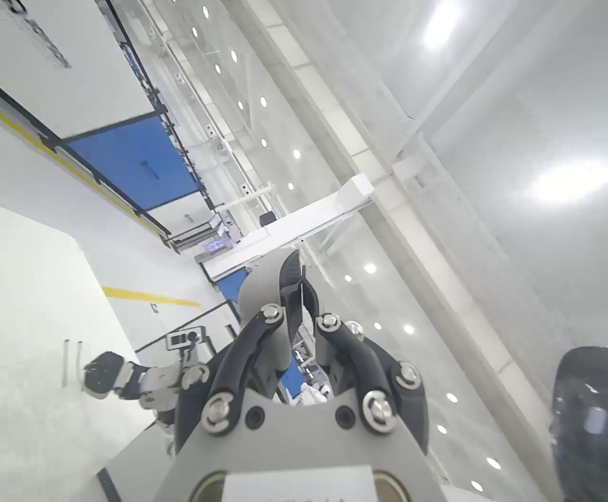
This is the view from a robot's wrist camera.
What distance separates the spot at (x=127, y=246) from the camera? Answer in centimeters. The depth is 206.2 centimeters.
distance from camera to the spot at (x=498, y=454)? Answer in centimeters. The depth is 324.2 centimeters.
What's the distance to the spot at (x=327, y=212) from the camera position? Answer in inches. Looks like 131.1 inches.
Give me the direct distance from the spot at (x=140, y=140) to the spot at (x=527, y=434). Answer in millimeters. Close to 5872 millimeters.
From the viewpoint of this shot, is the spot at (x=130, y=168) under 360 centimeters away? Yep
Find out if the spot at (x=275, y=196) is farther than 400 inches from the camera Nope
